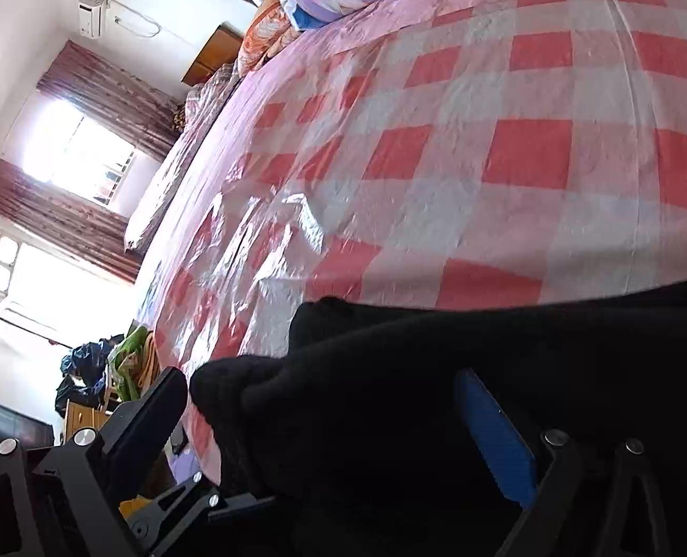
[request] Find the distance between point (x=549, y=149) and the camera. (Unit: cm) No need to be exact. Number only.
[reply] 15
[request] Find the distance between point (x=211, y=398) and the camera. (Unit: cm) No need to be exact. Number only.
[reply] 15
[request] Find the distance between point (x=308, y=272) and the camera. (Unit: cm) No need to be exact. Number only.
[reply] 27
